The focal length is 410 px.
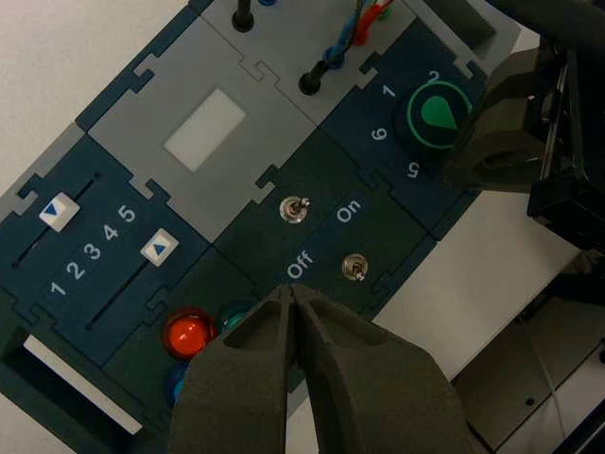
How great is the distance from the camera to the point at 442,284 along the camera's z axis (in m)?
0.369

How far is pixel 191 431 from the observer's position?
0.068 meters

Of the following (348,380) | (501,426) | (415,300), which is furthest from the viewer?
(501,426)

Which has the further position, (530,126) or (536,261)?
(536,261)

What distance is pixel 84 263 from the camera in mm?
230

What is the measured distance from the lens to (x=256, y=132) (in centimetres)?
25.1

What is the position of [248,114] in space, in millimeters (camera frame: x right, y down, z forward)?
(-34, -69, 250)

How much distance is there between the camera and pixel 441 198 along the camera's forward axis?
27.5cm

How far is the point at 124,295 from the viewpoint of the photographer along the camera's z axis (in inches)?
9.22

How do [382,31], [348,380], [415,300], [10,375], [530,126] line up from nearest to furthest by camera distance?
[348,380]
[530,126]
[10,375]
[382,31]
[415,300]

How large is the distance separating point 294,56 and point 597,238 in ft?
0.611

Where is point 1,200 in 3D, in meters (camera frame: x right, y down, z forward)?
(-0.174, -0.016, 0.221)

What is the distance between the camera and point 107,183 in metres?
0.232

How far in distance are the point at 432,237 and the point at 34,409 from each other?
10.44 inches

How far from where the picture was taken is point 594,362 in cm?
47.3

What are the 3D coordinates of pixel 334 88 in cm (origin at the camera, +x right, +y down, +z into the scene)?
(1.9, -8.7, 26.0)

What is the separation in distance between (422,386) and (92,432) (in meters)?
0.234

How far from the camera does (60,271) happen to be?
0.227m

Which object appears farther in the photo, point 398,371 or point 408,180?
point 408,180

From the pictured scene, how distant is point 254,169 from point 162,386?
143mm

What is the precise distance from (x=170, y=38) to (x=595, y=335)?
54.3 centimetres

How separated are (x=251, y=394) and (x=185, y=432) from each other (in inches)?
0.50

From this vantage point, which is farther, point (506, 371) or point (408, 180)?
point (506, 371)
